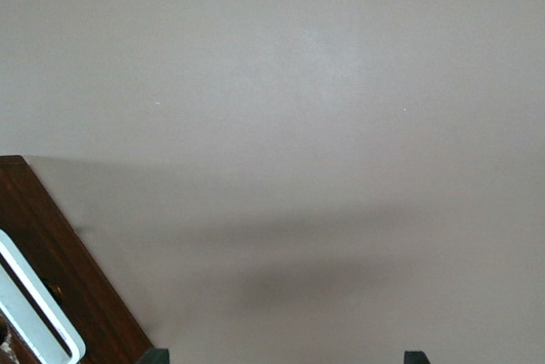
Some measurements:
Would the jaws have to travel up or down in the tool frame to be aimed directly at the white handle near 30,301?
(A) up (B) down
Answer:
(B) down
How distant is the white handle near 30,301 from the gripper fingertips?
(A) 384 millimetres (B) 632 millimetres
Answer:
(A) 384 millimetres
